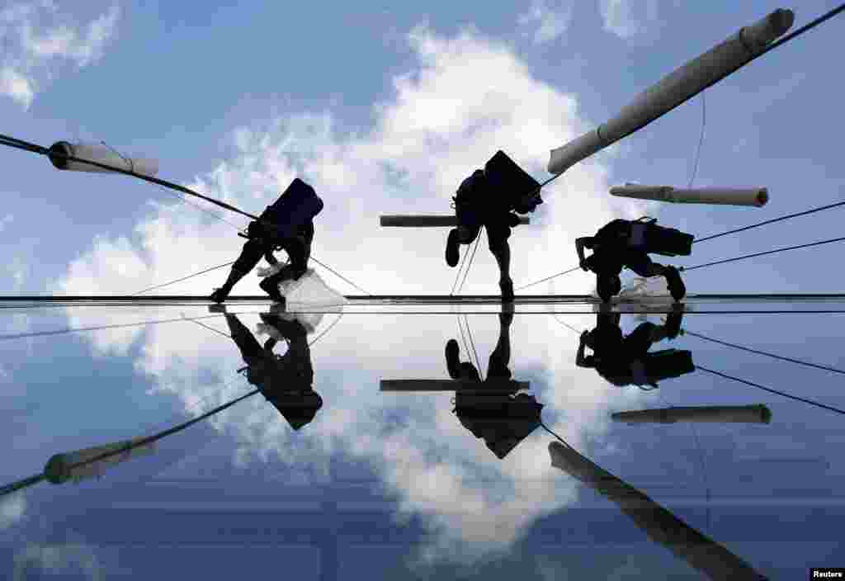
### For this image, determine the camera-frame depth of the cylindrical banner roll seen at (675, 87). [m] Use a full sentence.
The z-distance from the camera to the cylindrical banner roll seen at (675, 87) is 4.86 m.

